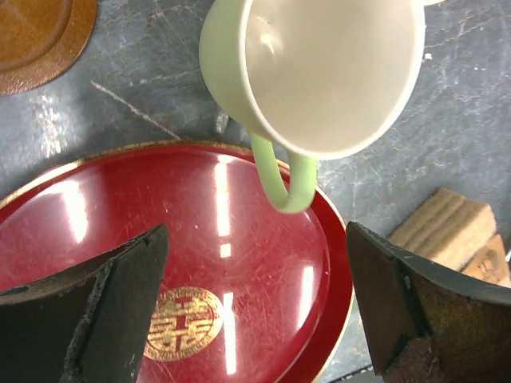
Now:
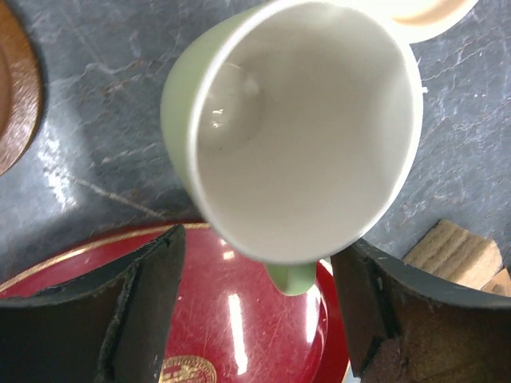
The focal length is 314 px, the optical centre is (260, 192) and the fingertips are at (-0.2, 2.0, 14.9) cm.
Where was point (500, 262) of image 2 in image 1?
[494, 226]
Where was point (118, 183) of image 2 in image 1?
[151, 106]
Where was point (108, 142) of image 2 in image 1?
[146, 65]
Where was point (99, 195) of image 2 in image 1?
[133, 115]
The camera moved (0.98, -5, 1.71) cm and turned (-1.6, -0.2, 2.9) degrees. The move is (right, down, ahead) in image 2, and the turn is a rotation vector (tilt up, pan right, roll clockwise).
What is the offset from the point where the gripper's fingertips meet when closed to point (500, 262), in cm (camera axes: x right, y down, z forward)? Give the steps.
In image 1: (494, 226)
Lens distortion: small
Without the rotation = (494, 226) rotated by (1.6, 0.2, -2.9) degrees = (496, 205)
Shift in y = 205 - 262 = -57 px
Pixels from centre = 205 - 192 = 13 px
Depth = (focal length × move down - pixels from centre × move ahead) / shift = (314 × (-5) - 13 × 1.71) / (-57) = (-1570 - 22.23) / (-57) = -1592.23 / (-57) = 27.9 cm
Right of the camera ≈ 21.7 cm
Down from the camera ≈ 6.3 cm
Offset = (right, down, depth) - fingertips = (21.7, 6.3, 27.9) - (-0.2, 2.0, 14.9) = (21.9, 4.3, 13.0) cm
Between the fingers? no
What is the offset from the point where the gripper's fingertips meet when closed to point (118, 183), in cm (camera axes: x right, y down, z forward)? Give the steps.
In image 1: (151, 106)
Lens distortion: small
Without the rotation = (151, 106) rotated by (1.6, 0.2, -2.9) degrees = (147, 102)
Shift in y = 102 - 183 = -81 px
Pixels from centre = 102 - 192 = -90 px
Depth = (focal length × move down - pixels from centre × move ahead) / shift = (314 × (-5) - (-90) × 1.71) / (-81) = (-1570 - (-153.9)) / (-81) = -1416.1 / (-81) = 17.5 cm
Right of the camera = (x - centre x) × depth / focal length = (118 - 260) × 17.5 / 314 = -7.9 cm
Down from the camera = (y - centre y) × depth / focal length = (183 - 192) × 17.5 / 314 = -0.5 cm
Offset = (right, down, depth) - fingertips = (-7.9, -0.5, 17.5) - (-0.2, 2.0, 14.9) = (-7.7, -2.5, 2.6) cm
Between the fingers? no
